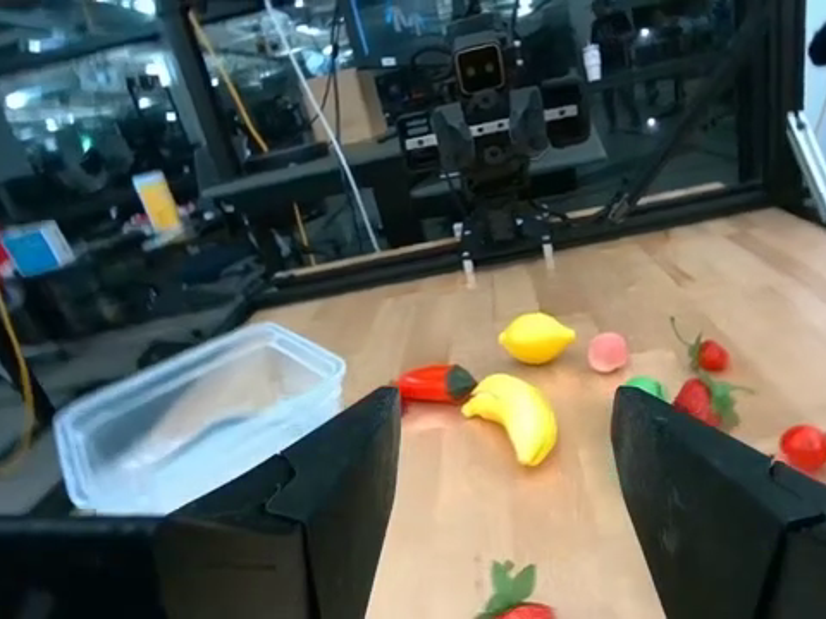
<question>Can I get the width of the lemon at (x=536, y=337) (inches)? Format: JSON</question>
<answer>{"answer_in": 1.9}</answer>
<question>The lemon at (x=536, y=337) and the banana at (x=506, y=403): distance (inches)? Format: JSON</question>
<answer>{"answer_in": 3.6}</answer>
